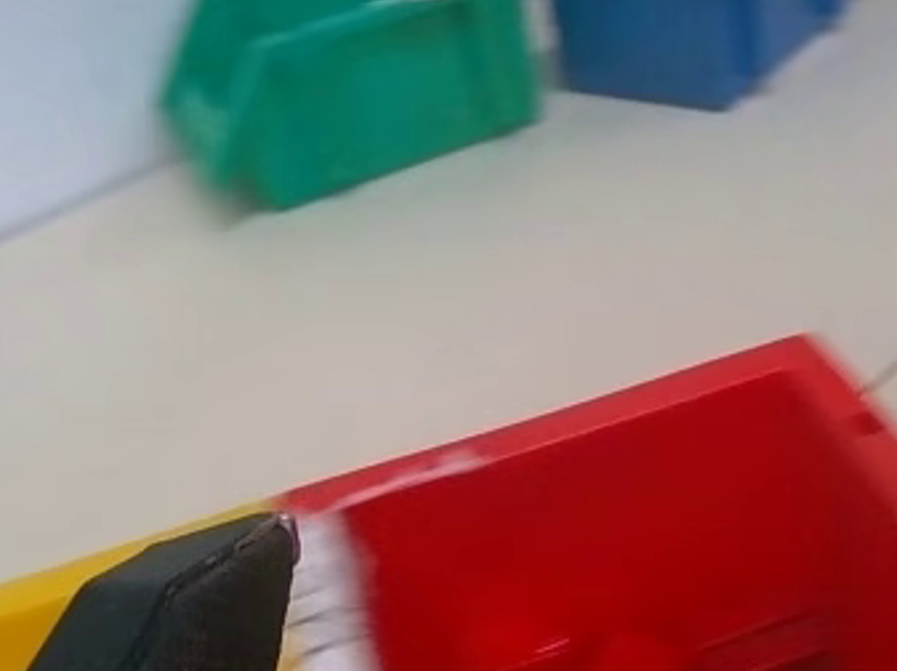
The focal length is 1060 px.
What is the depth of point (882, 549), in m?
0.215
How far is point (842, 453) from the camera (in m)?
0.221
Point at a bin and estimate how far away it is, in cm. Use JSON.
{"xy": [264, 118], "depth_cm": 54.3}
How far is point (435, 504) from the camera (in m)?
0.227
